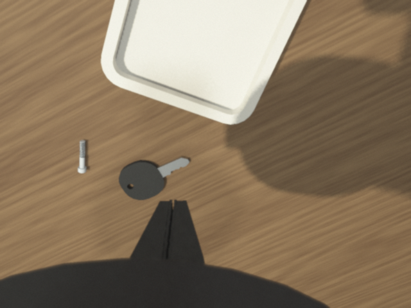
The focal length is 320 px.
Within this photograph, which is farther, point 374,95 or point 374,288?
point 374,288

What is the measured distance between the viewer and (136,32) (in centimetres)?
15.7

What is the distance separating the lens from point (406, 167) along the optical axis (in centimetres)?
21.1

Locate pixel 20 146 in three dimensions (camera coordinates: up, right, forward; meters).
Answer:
(0.005, -0.105, 0.183)

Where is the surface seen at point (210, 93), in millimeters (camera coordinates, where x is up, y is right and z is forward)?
(33, 3, 174)

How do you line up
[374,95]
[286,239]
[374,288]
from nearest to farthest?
[374,95] → [286,239] → [374,288]

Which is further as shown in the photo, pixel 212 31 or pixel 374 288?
pixel 374 288

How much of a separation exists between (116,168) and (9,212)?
75mm

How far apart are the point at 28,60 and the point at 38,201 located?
8.7cm

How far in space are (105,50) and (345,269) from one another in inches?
9.05

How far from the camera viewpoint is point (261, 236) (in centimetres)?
22.8

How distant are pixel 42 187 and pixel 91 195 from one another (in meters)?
0.029

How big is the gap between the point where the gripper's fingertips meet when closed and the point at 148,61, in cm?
8.8

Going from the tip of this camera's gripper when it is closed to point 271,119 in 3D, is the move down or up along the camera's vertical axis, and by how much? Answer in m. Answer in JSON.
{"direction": "up", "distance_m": 0.039}

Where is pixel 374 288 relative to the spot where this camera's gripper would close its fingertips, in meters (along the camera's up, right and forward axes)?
(-0.090, 0.148, 0.154)

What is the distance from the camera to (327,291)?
0.260 metres

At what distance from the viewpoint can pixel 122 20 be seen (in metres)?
0.147

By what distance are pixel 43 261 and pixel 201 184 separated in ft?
0.405

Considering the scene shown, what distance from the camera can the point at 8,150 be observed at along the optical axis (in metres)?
0.183

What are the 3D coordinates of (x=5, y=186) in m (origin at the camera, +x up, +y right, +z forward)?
(-0.019, -0.120, 0.194)

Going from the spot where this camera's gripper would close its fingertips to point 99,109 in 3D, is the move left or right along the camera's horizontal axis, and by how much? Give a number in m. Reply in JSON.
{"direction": "left", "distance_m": 0.047}

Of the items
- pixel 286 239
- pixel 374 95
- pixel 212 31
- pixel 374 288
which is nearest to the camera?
pixel 212 31

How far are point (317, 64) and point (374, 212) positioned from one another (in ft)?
0.386

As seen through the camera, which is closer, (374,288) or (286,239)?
(286,239)

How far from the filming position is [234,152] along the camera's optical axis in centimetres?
19.6

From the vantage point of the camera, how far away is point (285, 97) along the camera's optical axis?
0.182m

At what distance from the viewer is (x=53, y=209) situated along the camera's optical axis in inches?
8.04
